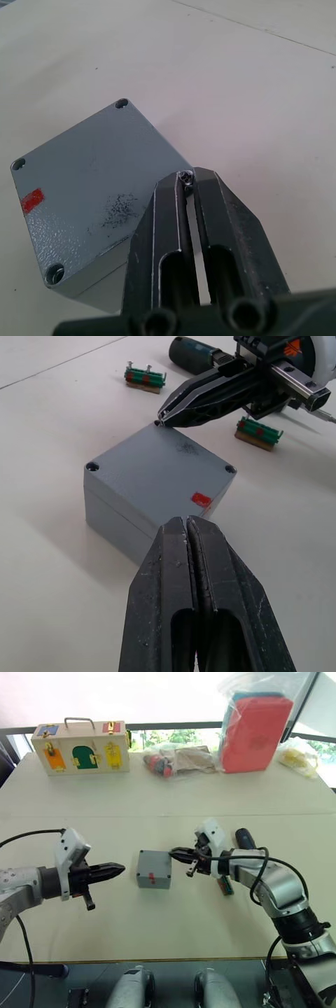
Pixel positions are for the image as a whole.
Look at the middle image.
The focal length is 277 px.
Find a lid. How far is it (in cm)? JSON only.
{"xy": [161, 470], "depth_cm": 17.7}
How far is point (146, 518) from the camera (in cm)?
15.5
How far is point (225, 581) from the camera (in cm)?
6.3
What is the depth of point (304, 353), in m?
0.191
